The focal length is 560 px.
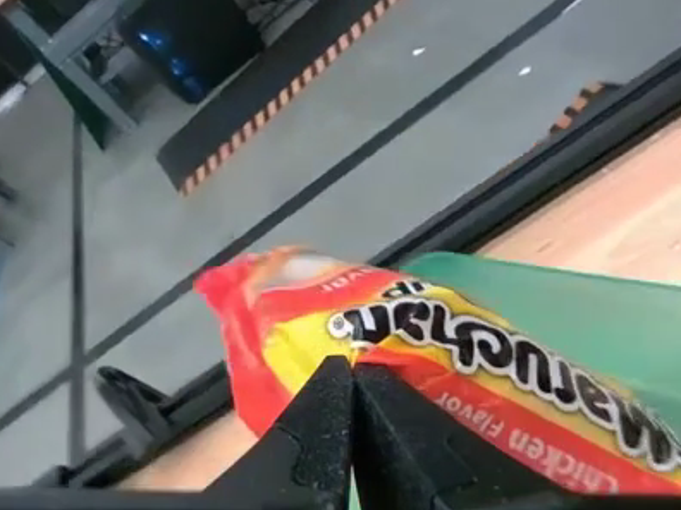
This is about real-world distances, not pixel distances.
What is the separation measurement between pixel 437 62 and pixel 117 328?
1467mm

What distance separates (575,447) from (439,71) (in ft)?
6.441

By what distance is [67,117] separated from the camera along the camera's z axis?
11.665 ft

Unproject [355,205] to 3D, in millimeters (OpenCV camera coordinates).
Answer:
(41, -152, 1740)

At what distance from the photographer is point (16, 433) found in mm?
1883

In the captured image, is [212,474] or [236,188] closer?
[212,474]

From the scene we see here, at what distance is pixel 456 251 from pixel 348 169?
1.583 metres

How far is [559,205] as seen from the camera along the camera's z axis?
291mm

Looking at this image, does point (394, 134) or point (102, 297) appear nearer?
point (394, 134)

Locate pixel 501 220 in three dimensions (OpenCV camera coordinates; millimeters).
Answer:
(82, -17, 296)

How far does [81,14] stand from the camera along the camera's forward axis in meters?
2.457

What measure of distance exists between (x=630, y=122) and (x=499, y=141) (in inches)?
54.76

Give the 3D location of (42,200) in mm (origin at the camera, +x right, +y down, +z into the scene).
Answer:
(-1674, -309, 2997)

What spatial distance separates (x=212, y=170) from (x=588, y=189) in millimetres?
2107

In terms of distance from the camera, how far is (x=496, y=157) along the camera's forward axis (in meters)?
1.590

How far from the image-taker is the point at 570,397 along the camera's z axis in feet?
0.378

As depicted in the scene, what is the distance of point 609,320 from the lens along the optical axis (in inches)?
9.60

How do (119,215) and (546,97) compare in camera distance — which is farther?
(119,215)

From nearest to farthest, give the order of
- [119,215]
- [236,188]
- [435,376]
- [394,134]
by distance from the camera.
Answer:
[435,376] → [394,134] → [236,188] → [119,215]

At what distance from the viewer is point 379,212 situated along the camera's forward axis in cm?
167.7

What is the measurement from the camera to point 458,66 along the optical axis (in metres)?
1.910

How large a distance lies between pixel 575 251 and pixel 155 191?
2.336m

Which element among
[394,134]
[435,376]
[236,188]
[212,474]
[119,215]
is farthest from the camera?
[119,215]
